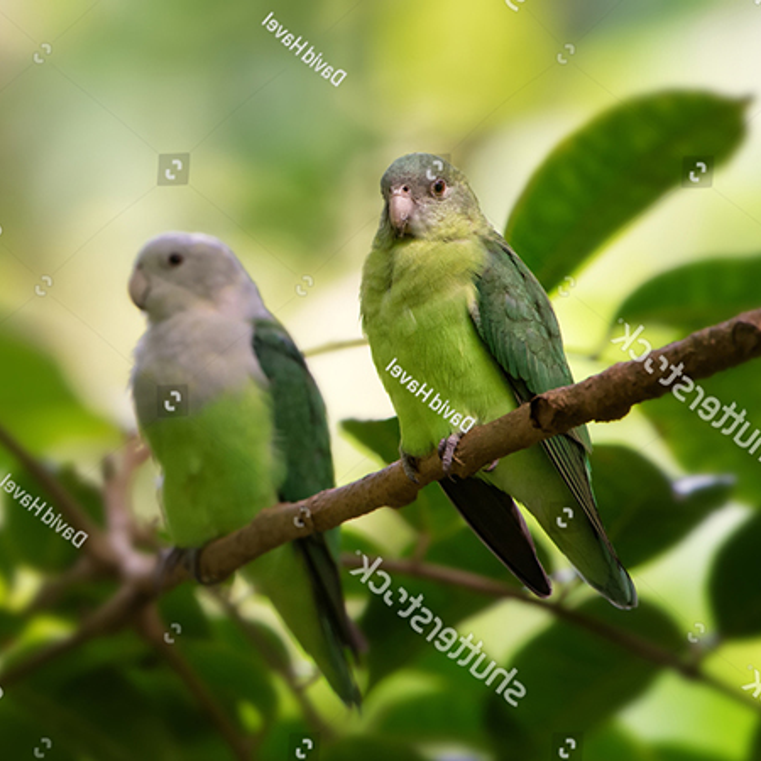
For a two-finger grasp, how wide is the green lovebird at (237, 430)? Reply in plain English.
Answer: The true width of the green lovebird at (237, 430) is 45 millimetres.
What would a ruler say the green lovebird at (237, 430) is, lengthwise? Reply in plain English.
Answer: The maximum extent of the green lovebird at (237, 430) is roughly 130 millimetres.
